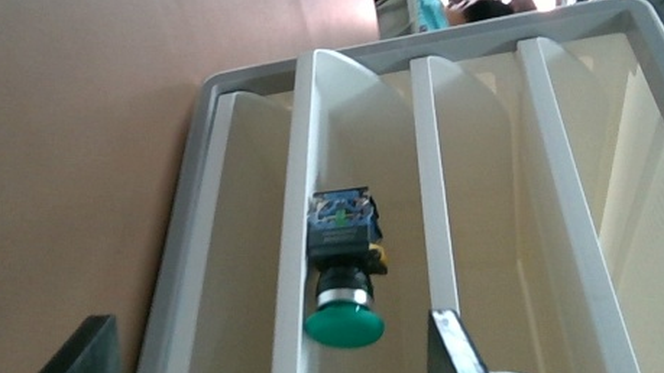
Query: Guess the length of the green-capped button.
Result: 3.5 cm
